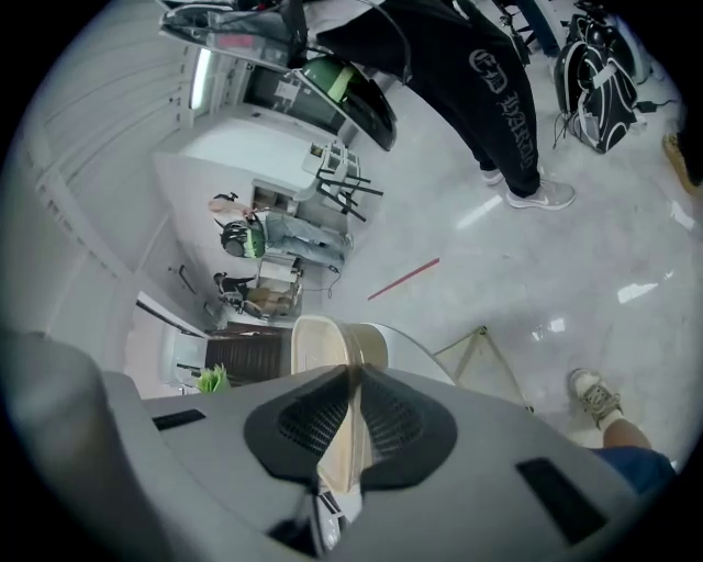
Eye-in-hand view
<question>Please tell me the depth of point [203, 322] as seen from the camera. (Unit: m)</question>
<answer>4.1 m</answer>
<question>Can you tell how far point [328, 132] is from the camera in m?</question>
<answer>3.3 m</answer>
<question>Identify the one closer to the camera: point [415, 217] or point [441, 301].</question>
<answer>point [441, 301]</answer>
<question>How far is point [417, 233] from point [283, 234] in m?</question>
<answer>1.3 m</answer>
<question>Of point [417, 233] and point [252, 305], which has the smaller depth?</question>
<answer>point [417, 233]</answer>
